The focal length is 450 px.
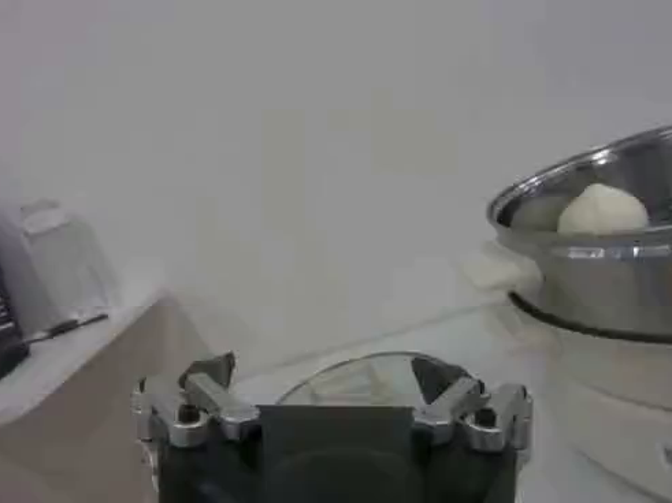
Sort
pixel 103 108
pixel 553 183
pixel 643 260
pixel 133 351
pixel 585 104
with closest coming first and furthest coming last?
pixel 643 260
pixel 553 183
pixel 585 104
pixel 103 108
pixel 133 351

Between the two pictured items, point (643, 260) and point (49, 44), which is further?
point (49, 44)

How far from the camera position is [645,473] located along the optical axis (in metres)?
0.344

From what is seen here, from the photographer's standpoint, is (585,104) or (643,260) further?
(585,104)

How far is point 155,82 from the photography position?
0.682m

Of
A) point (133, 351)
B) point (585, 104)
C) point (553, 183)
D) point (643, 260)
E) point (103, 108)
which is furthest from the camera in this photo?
point (133, 351)

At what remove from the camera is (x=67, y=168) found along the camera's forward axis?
72.5 centimetres

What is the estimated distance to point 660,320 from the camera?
281mm

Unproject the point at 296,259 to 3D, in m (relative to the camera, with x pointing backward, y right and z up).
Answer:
(-0.743, -0.067, -0.013)

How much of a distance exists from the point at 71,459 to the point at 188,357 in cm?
37.6

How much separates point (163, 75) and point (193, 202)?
7.92 inches

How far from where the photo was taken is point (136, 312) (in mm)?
670

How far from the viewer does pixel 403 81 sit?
25.85 inches

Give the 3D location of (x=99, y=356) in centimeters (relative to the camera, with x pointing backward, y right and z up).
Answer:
(-82.0, -44.9, -19.9)

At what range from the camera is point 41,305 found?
792 mm

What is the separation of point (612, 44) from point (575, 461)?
0.526 m

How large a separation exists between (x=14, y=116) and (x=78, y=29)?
18.6 centimetres

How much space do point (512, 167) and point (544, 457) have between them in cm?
40.6

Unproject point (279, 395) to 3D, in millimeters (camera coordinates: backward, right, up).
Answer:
(-703, -89, -227)

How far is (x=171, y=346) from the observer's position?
2.638 feet

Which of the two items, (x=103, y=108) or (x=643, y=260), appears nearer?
(x=643, y=260)

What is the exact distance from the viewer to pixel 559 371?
37.7cm

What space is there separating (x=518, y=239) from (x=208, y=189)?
51.8 centimetres
